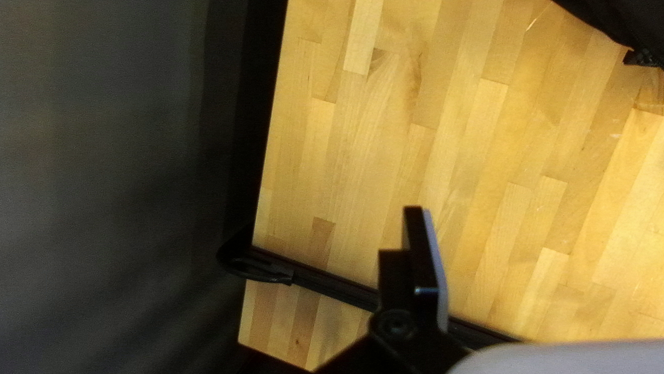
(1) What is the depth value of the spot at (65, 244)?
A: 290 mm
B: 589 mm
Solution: B
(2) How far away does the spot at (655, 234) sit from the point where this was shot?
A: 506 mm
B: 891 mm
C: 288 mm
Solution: A
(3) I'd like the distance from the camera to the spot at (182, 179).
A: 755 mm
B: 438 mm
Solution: A
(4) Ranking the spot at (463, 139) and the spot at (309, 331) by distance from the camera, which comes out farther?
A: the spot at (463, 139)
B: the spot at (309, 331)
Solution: B
